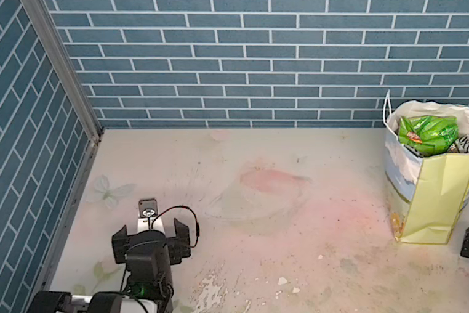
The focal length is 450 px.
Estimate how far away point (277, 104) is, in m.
1.23
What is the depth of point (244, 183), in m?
1.14
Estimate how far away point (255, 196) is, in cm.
110.4
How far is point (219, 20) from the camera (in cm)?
103.6
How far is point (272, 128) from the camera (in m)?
1.27
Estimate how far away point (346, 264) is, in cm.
98.8
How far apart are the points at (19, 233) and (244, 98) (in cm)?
60.9
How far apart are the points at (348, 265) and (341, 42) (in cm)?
51.8
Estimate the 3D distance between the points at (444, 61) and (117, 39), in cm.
79.1
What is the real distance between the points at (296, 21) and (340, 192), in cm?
41.7
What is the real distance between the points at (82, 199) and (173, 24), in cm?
47.4
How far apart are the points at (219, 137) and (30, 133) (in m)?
0.45
